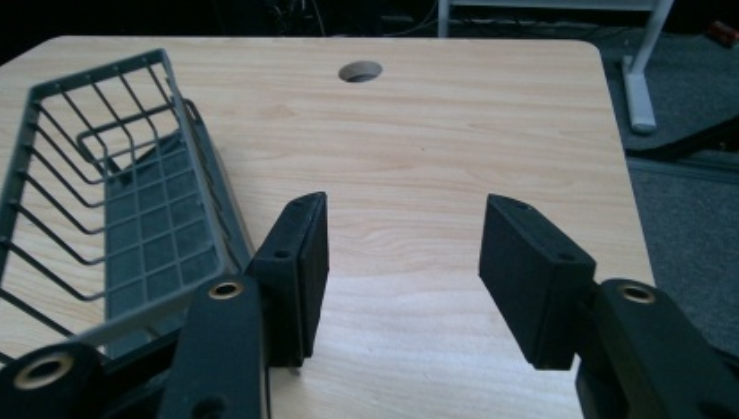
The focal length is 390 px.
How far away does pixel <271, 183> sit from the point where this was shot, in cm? 32.3 cm.
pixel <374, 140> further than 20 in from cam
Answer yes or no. No.
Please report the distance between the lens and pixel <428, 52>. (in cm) 44.6 cm.
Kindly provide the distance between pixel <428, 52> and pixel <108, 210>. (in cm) 35.5 cm.
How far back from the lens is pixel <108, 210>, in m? 0.265 m.
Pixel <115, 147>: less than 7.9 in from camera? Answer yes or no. No.
